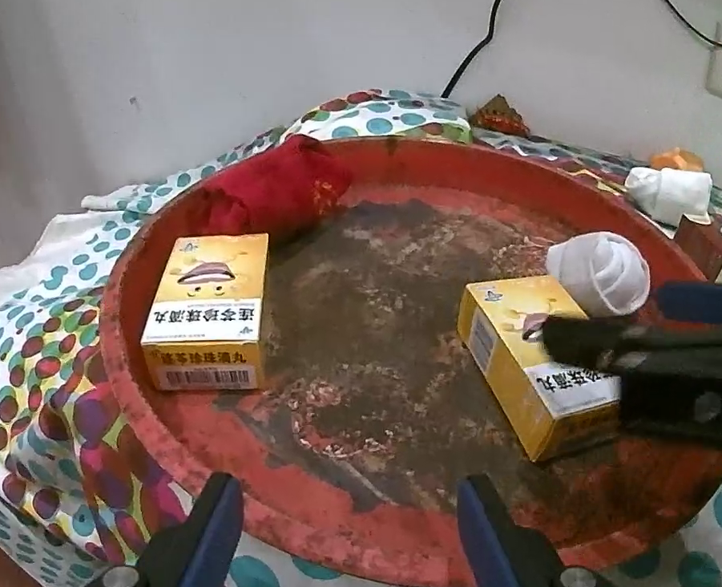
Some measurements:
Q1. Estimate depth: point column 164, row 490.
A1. 17.6 centimetres

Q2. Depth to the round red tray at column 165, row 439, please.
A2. 14.4 centimetres

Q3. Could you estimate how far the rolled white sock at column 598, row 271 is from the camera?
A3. 23.9 centimetres

